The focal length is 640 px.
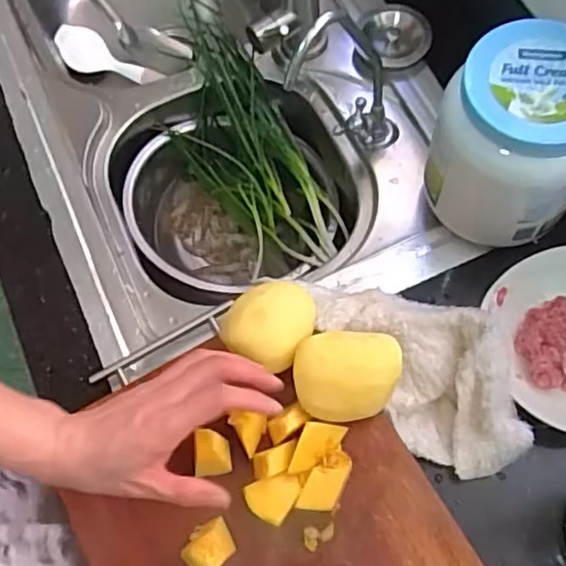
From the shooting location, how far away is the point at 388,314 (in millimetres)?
578

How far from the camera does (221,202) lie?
82.3 centimetres

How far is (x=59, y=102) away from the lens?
74.8 cm

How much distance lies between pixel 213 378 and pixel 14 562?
0.702 ft

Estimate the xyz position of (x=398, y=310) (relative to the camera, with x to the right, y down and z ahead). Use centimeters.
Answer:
(10.5, 2.5, 58.1)

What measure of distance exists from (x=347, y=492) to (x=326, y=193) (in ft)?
1.243

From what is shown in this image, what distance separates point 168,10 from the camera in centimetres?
103.4

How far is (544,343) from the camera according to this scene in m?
0.561

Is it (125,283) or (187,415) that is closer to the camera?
(187,415)

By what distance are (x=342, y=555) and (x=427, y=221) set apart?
0.334m

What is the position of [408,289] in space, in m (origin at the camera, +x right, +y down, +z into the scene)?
(0.121, 0.007, 0.616)

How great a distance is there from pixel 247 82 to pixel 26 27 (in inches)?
11.37

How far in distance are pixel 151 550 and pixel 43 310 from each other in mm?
260

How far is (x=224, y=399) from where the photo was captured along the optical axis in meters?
0.446

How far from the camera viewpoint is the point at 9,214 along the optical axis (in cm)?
68.2

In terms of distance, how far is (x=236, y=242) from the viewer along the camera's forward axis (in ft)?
2.618

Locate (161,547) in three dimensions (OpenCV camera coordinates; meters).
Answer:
(-0.097, 0.213, 0.511)

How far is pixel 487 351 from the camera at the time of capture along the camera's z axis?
530mm

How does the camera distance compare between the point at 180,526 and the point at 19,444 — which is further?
the point at 180,526

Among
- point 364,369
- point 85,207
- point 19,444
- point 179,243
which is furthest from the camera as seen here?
point 179,243

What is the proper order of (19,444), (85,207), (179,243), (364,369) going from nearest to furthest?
(19,444), (364,369), (85,207), (179,243)

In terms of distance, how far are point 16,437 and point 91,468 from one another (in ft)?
0.173

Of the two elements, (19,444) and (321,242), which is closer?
(19,444)
